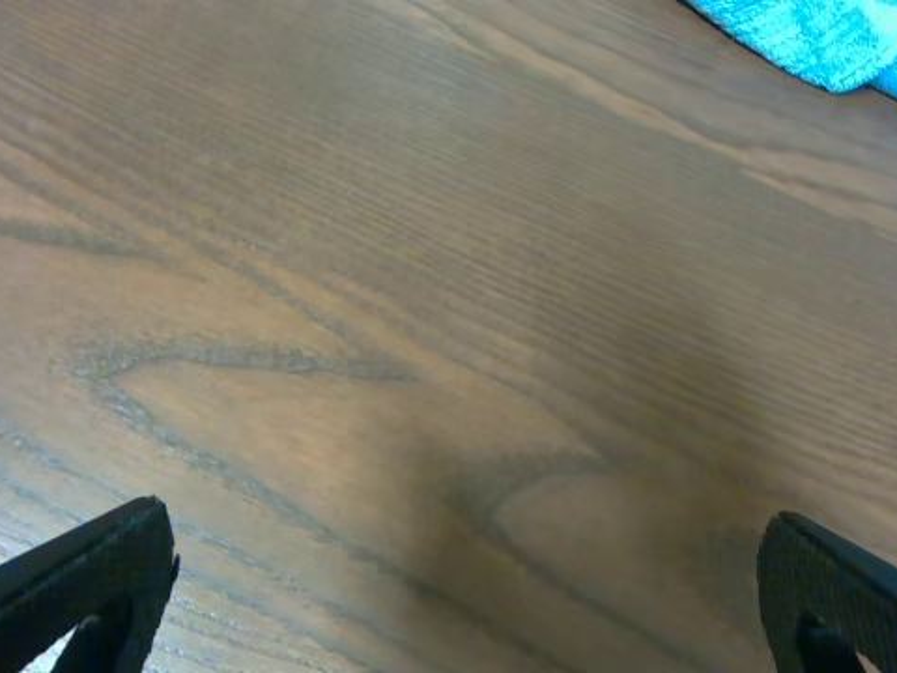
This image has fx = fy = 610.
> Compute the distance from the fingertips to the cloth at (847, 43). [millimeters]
Approximately 390 mm.
